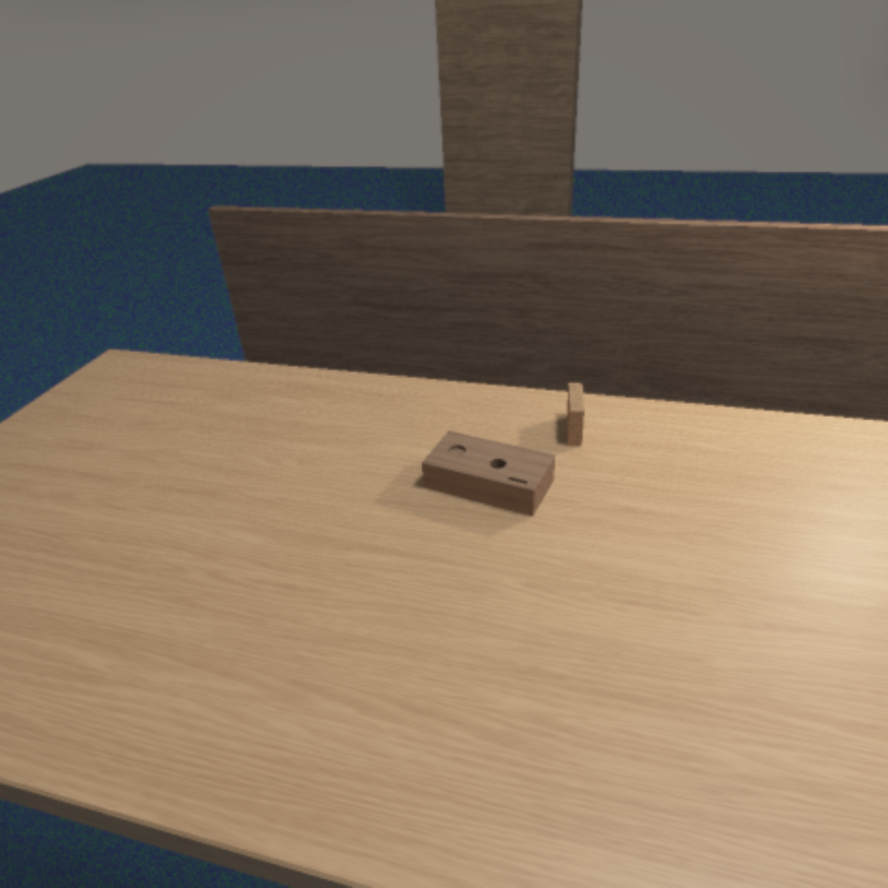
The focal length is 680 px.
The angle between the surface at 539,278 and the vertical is 0°.
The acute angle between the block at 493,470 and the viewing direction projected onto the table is 62°.
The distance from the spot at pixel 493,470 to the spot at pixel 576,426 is 11.8cm.
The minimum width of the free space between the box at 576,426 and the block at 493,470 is 6.0cm.
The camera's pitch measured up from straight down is 55°.
